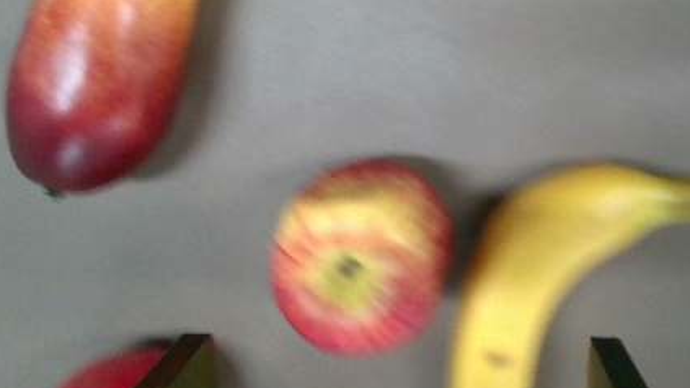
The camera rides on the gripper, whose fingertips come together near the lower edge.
### Tell me if the tool tip is pointed at the apple @ (364, 235) with no more than 0.05 m of miss. Reply YES or NO.
YES

### Distance between end-effector fingertips and the banana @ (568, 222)? Reply in plain English.
The distance separating the banana from the fingertips is 0.107 m.

### Robot self-check: advance 0.03 m in gripper direction; still short of the apple @ (364, 235)? Reply YES or NO.
YES

